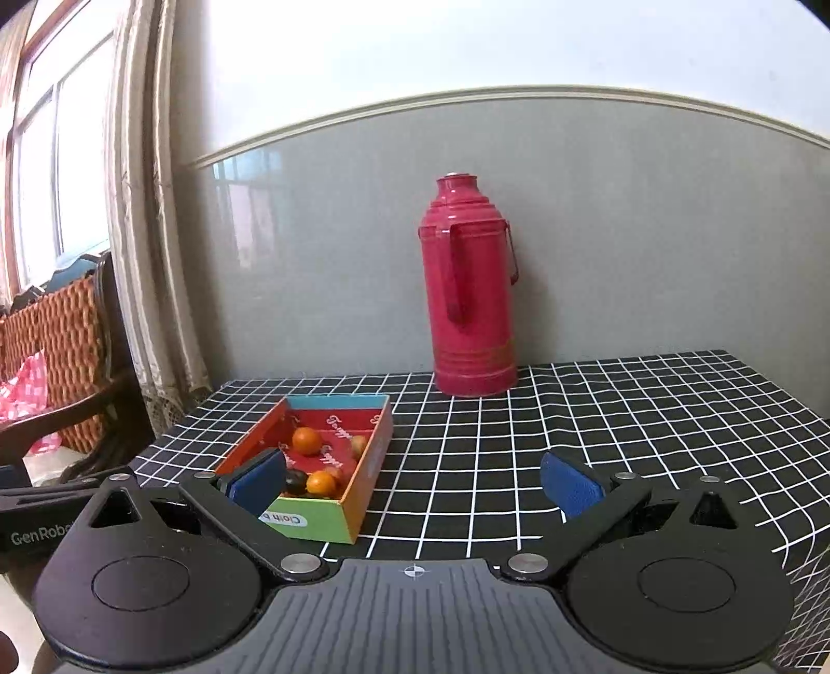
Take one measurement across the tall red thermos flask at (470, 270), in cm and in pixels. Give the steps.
Real size ≈ 36.3 cm
Endpoints: (459, 173), (484, 395)
Size in pixels = √((484 - 459)² + (395 - 173)²) = 223 px
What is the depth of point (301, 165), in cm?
70.5
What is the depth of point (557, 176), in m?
0.631
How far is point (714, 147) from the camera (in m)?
0.532
